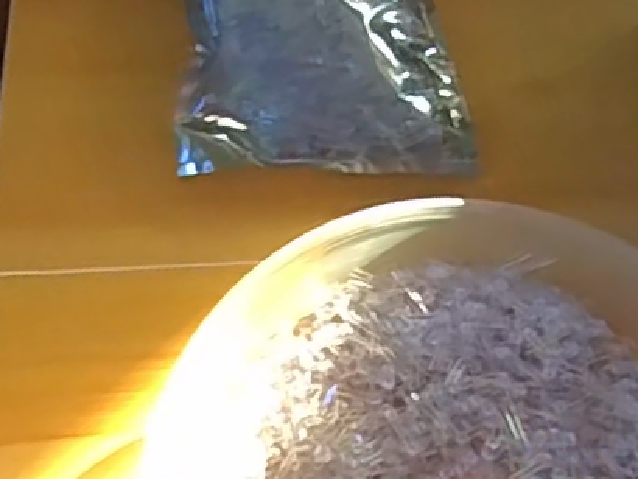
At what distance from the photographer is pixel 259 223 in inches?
15.09

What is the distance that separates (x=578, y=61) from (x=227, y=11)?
0.174 meters

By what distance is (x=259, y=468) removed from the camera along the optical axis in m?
0.320

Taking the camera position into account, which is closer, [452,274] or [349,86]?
[452,274]

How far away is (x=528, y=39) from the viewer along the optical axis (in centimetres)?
44.5

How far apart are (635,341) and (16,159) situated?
10.78 inches

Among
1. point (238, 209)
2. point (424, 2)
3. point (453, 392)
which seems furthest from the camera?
point (424, 2)

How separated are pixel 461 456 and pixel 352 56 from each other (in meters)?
0.182

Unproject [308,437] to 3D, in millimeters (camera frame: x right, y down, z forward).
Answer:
(-4, 74, 326)

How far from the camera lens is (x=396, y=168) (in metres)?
0.384

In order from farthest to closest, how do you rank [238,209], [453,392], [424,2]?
[424,2], [238,209], [453,392]

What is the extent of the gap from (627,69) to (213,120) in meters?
0.201

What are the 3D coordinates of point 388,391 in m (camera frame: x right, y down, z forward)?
(0.026, 0.058, 0.337)

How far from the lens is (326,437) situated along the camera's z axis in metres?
0.326

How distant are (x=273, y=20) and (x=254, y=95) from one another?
1.48 inches

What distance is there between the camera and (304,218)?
1.262ft

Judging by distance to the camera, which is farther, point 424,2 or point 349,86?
point 424,2

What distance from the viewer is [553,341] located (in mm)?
348

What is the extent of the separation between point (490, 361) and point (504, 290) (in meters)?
0.029

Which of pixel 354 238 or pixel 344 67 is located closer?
pixel 354 238

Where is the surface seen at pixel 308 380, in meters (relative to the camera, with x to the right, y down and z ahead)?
(-0.004, 0.054, 0.334)

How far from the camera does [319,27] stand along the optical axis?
1.306ft

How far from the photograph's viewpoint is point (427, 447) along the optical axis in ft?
1.080
